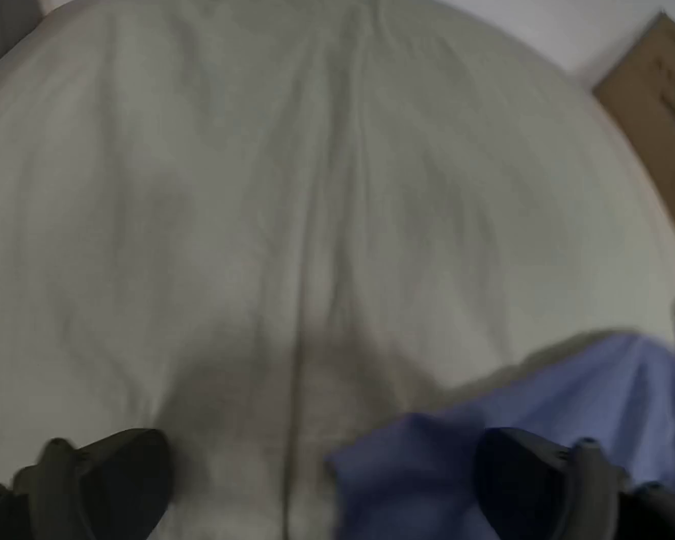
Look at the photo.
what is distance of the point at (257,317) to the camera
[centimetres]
8.8cm.
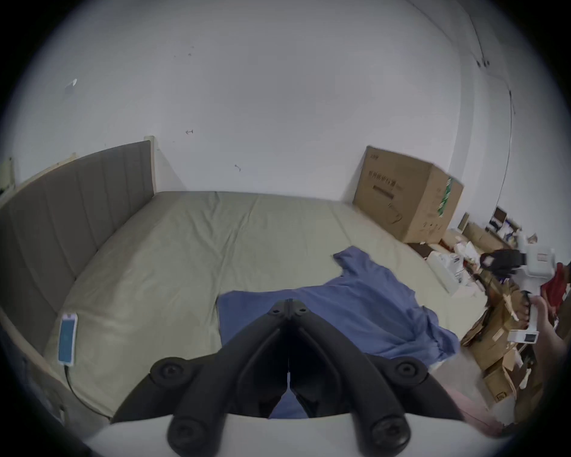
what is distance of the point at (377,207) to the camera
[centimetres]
108.2cm.
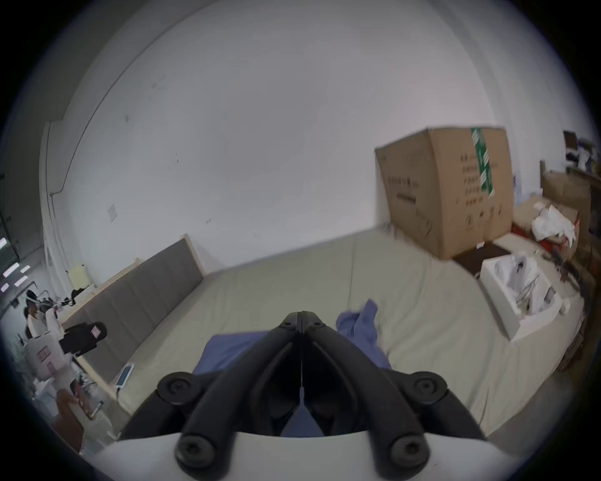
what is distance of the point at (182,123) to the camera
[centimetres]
97.5cm.
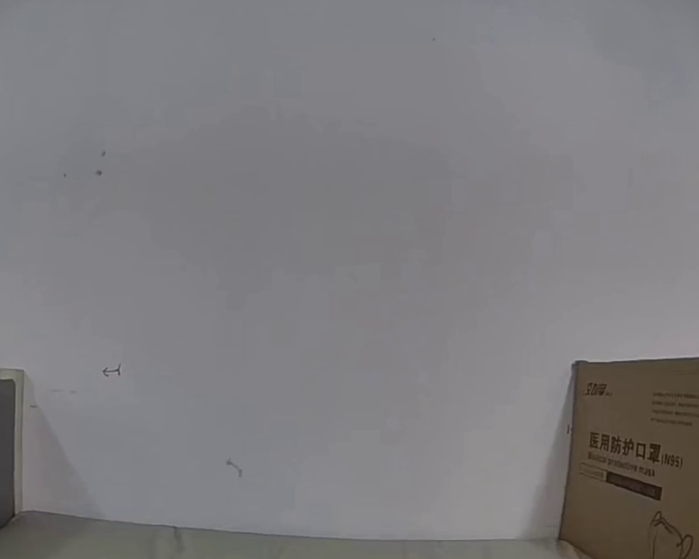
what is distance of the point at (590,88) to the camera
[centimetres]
152.0cm.
